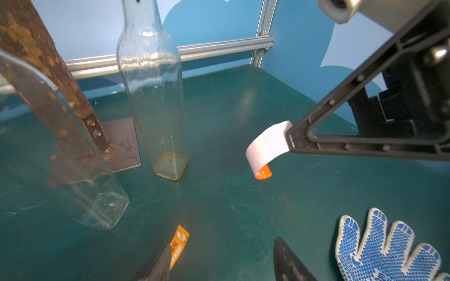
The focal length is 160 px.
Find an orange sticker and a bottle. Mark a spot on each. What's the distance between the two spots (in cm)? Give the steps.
Orange sticker: at (181, 234), depth ≈ 22.9 cm
Bottle: at (149, 61), depth ≈ 15.0 cm
Difference in the image plane ≈ 19.3 cm
Depth difference = 22.9 − 15.0 = 7.9 cm
Distance = √(difference in the image plane² + depth difference²) = √(19.3² + 7.9²) = 20.9 cm
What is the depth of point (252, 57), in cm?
64.7
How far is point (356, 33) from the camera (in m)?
0.423
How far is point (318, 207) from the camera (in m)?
0.285
